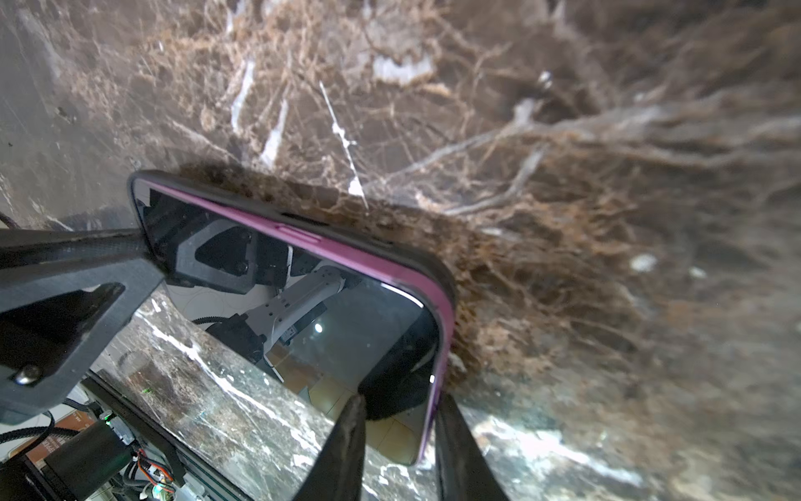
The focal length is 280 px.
Where does the purple-edged phone near x=332, y=305 sit, left or right, with respect to the gripper? Tell me briefly.

Left.

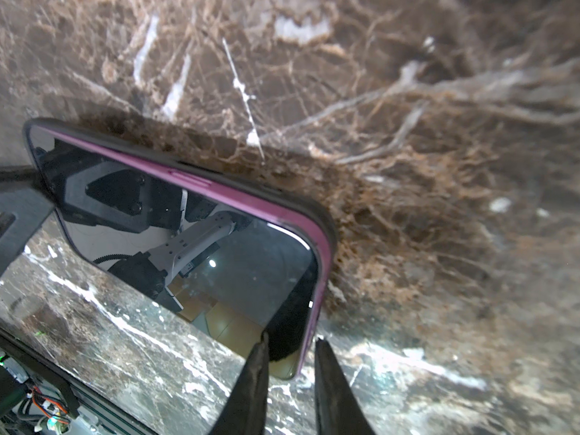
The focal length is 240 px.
Where does the purple-edged phone near x=160, y=203 sit, left or right, with respect to the gripper? Tell me briefly.

Left.

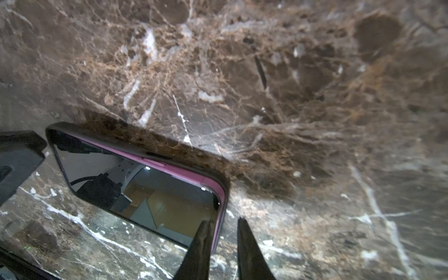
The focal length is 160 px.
Where does the purple-edged phone near x=165, y=194 sit, left or right, with respect to the gripper? Tell me briefly.

Left.

